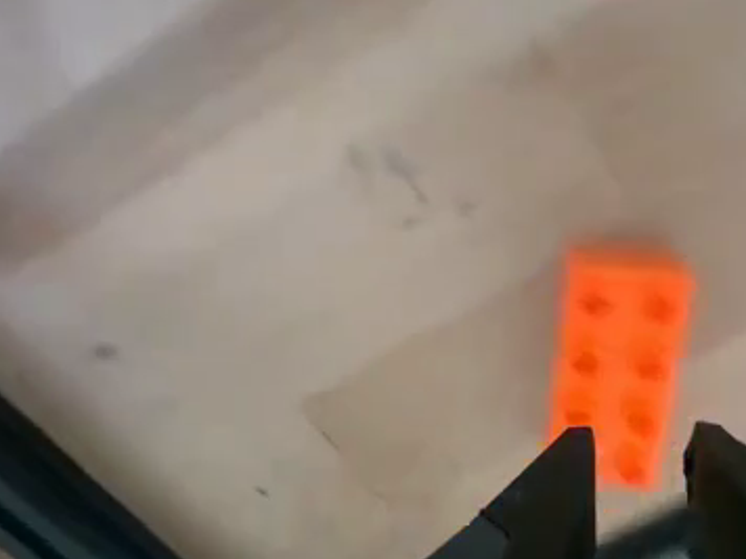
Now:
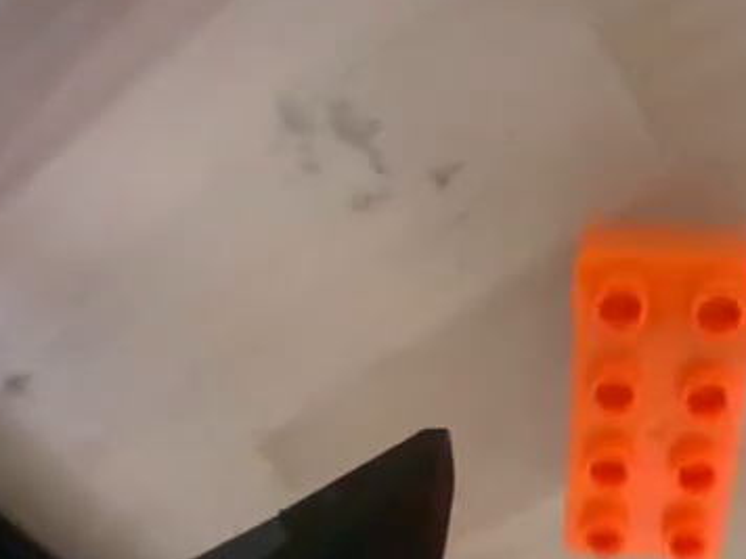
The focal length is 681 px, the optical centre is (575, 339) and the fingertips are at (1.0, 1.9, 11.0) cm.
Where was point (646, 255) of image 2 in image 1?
[613, 269]
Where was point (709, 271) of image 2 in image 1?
[656, 282]
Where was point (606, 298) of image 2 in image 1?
[585, 300]
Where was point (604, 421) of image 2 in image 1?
[579, 383]
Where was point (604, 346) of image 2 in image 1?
[581, 333]
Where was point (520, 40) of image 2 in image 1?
[528, 115]
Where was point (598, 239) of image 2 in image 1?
[580, 257]
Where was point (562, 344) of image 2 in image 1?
[549, 330]
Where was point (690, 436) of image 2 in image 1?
[637, 396]
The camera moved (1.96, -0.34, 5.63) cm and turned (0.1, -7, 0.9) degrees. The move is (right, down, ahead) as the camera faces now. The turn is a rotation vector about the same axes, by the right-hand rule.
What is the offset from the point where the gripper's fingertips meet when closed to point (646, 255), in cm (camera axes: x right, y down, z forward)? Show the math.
In image 1: (613, 269)
Lens distortion: small
With the camera's turn undone = (613, 269) rotated by (-0.1, 7, -0.9) degrees = (696, 268)
Disparity in x = 696 - 646 = 50 px
Pixels from centre = 696 - 575 = 121 px
Depth = (focal length × move right - pixels from centre × move ahead) / disparity = (681 × 1.96 - 121 × 5.63) / 50 = (1334.76 - 681.23) / 50 = 653.53 / 50 = 13.1 cm
Right of the camera = (x - centre x) × depth / focal length = (646 - 575) × 13.1 / 681 = 1.4 cm
Down from the camera = (y - centre y) × depth / focal length = (255 - 339) × 13.1 / 681 = -1.6 cm
Offset = (right, down, depth) - fingertips = (1.4, -1.6, 13.1) - (1.0, 1.9, 11.0) = (0.4, -3.5, 2.1) cm
If I closed now, would that point be between the fingertips? no
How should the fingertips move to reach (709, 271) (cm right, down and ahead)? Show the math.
In image 1: (656, 282)
Lens distortion: small
With the camera's turn undone = (656, 282) rotated by (-0.1, 7, -0.9) degrees = (741, 280)
Disparity in x = 741 - 709 = 32 px
Pixels from centre = 741 - 575 = 166 px
Depth = (focal length × move right - pixels from centre × move ahead) / disparity = (681 × 1.96 - 166 × 5.63) / 32 = (1334.76 - 934.58) / 32 = 400.18 / 32 = 12.5 cm
Right of the camera = (x - centre x) × depth / focal length = (709 - 575) × 12.5 / 681 = 2.5 cm
Down from the camera = (y - centre y) × depth / focal length = (271 - 339) × 12.5 / 681 = -1.2 cm
Offset = (right, down, depth) - fingertips = (2.5, -1.2, 12.5) - (1.0, 1.9, 11.0) = (1.5, -3.1, 1.5) cm
If I closed now, would that point be between the fingertips? no
